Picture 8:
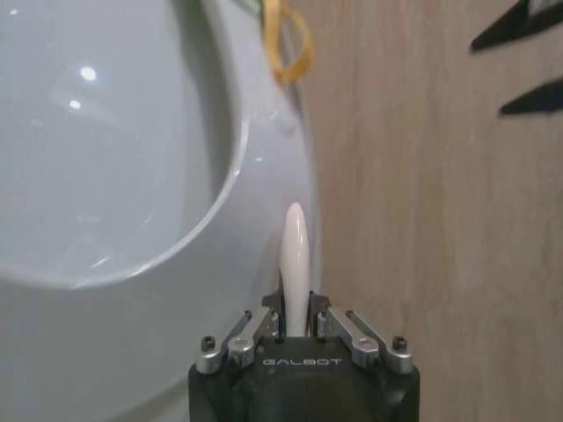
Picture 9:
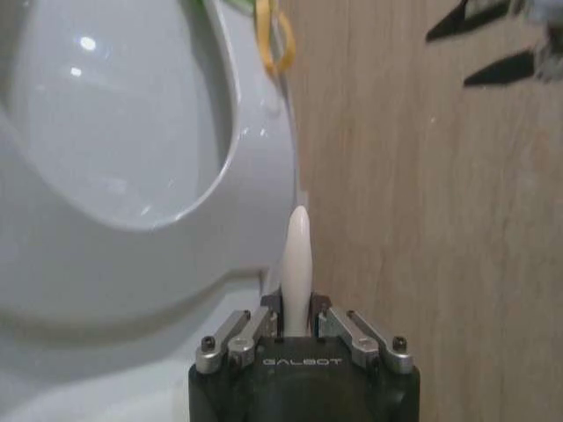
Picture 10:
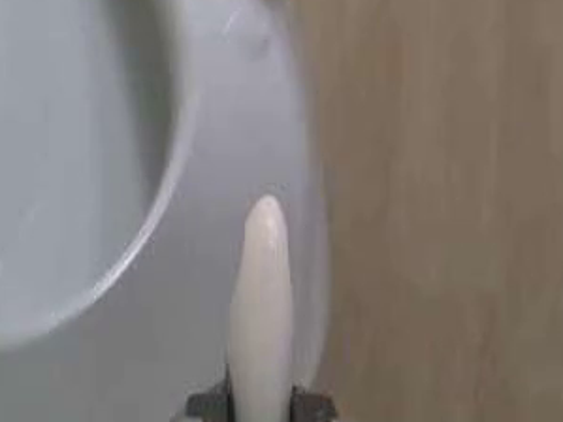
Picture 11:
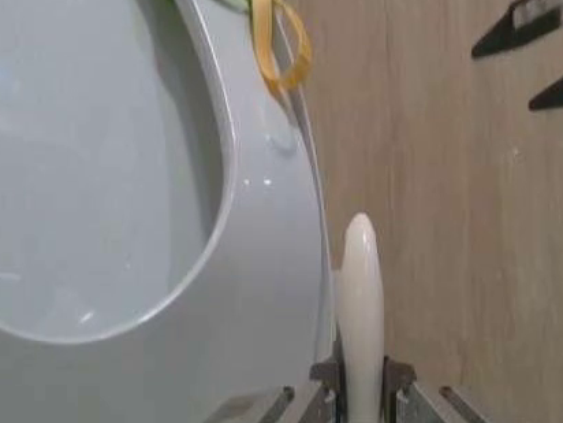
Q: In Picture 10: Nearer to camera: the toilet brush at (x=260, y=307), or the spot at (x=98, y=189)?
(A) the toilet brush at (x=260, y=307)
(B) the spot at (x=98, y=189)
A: (A)
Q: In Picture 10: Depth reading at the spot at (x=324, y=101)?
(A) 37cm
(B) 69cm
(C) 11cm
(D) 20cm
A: (B)
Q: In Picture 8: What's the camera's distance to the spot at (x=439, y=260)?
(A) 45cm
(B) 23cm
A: (A)
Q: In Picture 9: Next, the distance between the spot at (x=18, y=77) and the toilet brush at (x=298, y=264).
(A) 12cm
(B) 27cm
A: (B)
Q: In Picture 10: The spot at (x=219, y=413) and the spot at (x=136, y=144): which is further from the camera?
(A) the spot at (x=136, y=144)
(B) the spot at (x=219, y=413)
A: (A)
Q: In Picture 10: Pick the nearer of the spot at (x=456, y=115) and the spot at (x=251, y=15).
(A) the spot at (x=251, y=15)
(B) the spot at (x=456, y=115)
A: (A)
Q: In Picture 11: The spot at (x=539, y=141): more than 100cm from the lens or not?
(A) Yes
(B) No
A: (B)
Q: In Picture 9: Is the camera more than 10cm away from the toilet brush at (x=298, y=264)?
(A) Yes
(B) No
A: (A)
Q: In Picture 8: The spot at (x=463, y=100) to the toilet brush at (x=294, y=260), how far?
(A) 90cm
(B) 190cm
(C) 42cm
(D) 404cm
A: (C)
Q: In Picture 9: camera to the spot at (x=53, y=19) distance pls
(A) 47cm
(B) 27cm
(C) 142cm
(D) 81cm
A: (B)
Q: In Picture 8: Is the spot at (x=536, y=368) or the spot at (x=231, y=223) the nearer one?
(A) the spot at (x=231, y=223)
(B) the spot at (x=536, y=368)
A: (A)
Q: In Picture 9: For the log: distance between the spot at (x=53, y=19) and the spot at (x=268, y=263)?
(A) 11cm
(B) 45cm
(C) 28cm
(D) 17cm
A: (C)
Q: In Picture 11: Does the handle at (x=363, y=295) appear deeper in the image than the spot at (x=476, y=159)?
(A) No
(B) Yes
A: (A)
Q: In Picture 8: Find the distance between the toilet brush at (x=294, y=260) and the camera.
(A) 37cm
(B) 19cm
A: (B)
